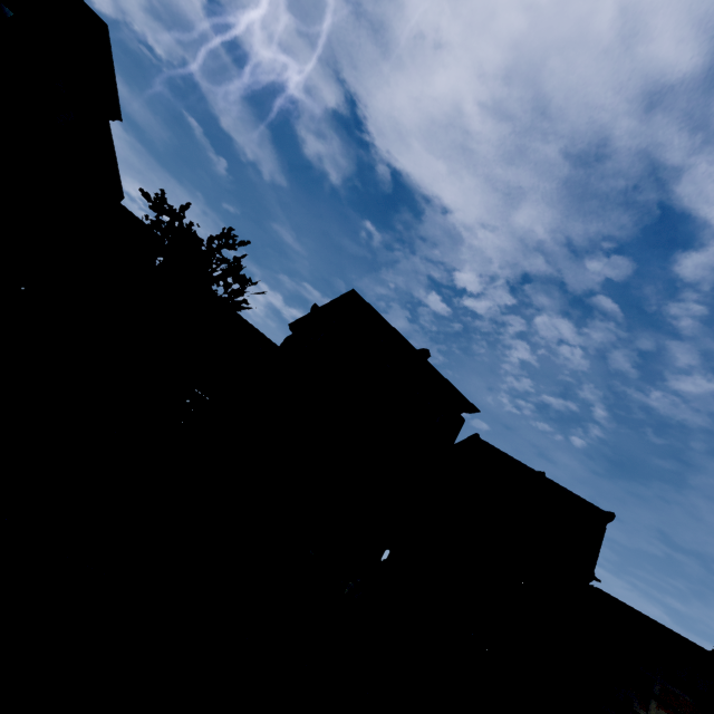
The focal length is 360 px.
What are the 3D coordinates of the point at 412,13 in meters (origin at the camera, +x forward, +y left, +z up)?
(78.00, -12.07, 74.95)

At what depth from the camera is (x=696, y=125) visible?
79.8m

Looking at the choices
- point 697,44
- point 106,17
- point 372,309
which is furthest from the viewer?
point 697,44

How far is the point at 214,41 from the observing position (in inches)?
2881

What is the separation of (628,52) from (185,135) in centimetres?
9835

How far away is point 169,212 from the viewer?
9492 mm

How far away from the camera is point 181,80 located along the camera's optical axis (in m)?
73.5

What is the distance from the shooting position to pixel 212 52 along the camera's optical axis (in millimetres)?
73750

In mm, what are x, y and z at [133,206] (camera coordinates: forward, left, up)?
(75625, 47384, 31786)

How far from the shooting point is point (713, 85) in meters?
76.9

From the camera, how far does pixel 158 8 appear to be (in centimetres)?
6856

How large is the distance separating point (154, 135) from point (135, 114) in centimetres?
447

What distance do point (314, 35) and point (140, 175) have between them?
4823cm

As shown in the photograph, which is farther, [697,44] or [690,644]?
[697,44]

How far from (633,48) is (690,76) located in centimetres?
1356

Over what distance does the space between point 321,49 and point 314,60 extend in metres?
2.78

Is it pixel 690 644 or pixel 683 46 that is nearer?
pixel 690 644

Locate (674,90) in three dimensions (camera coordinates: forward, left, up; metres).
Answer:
(78.81, -70.07, 58.74)

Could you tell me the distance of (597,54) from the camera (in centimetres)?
7938

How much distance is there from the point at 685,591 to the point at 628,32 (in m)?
123

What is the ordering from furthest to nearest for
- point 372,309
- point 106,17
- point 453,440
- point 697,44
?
point 697,44 → point 106,17 → point 453,440 → point 372,309

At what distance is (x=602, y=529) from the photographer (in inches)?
952

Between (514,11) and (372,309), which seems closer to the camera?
(372,309)
